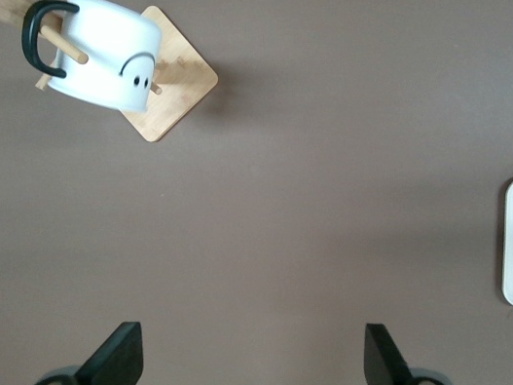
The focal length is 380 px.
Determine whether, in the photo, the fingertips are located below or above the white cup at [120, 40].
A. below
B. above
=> A
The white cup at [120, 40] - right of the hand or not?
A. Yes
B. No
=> B
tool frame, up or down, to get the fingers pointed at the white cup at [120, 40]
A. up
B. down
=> A
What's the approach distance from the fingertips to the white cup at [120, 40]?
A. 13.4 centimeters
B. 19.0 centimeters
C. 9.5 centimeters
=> B
